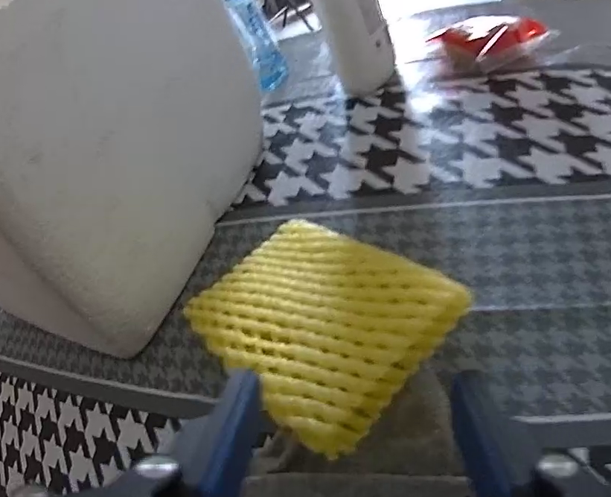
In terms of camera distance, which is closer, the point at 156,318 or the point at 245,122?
the point at 156,318

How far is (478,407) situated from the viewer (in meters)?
0.090

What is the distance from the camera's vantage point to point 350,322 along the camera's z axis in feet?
0.464

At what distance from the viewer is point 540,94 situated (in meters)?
0.242

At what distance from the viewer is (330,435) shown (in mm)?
115

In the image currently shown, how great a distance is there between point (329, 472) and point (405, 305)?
5.8 cm

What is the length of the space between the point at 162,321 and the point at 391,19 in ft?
1.158

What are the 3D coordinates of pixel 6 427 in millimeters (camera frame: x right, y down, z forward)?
(-178, 100, 209)

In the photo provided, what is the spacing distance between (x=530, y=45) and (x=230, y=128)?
204 millimetres

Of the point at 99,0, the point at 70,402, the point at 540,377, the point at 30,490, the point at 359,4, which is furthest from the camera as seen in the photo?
the point at 359,4

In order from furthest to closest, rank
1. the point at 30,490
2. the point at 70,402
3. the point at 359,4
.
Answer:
the point at 359,4
the point at 70,402
the point at 30,490

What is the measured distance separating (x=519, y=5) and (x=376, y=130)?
0.234 m

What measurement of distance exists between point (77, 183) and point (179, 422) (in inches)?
4.14

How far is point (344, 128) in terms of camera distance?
0.282 meters

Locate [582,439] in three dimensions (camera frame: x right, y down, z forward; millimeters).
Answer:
(84, 59, 113)

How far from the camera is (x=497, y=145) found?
0.221m

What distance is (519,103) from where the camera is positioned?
241mm

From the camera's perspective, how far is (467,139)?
0.233 metres

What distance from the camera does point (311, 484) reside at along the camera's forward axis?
126 millimetres

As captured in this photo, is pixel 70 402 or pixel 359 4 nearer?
pixel 70 402

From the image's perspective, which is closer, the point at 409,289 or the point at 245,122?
the point at 409,289

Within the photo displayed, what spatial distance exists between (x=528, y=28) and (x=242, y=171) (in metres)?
0.214

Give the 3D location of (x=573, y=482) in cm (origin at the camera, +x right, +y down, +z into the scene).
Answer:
(4.6, 4.1, 6.3)
